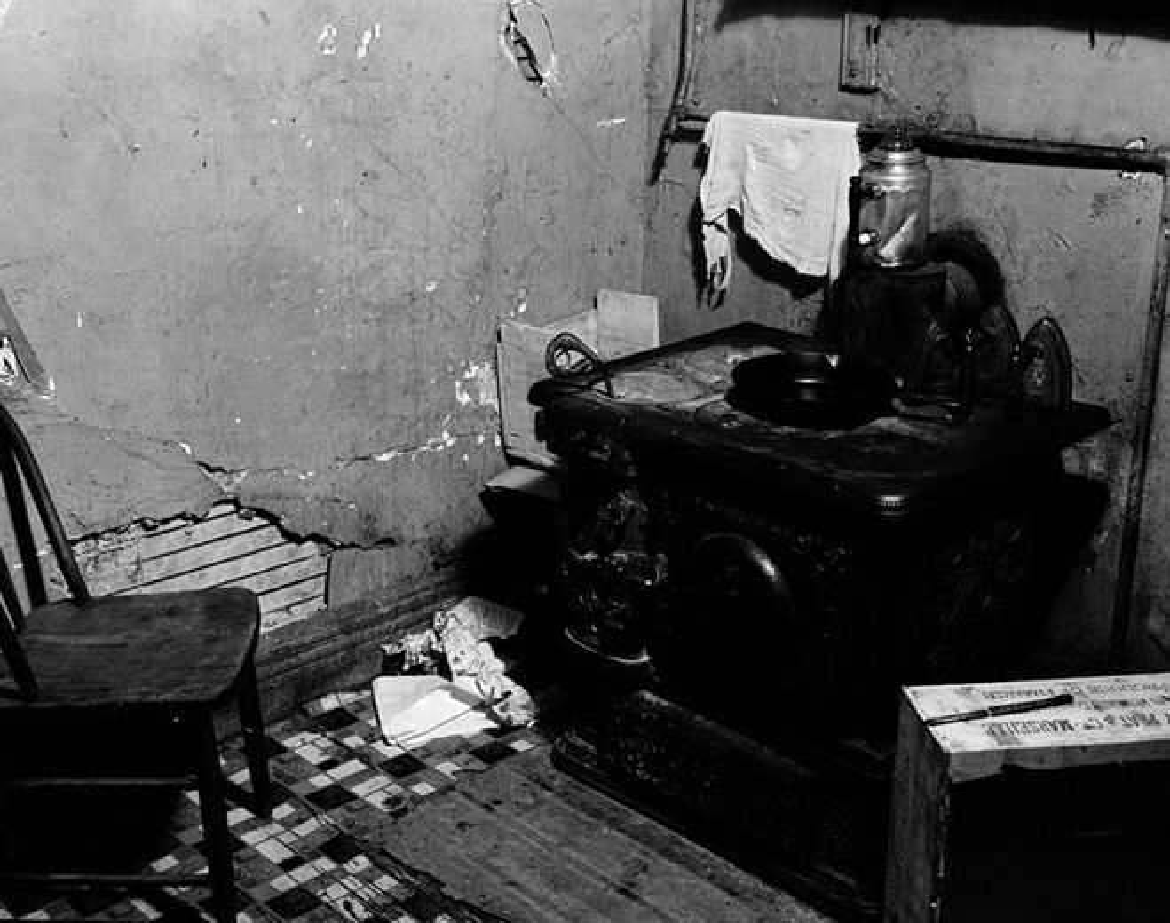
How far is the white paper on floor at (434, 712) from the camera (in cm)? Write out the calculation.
Opposite edges: (376, 722), (482, 699)
True size ≈ 28.4 cm
Apparent size = √((482 − 376)² + (722 − 699)²) = 108 px
Focal length ≈ 1430 px
Depth = focal length × true size / apparent size = 1430 × 28.4 / 108 = 376.0 cm
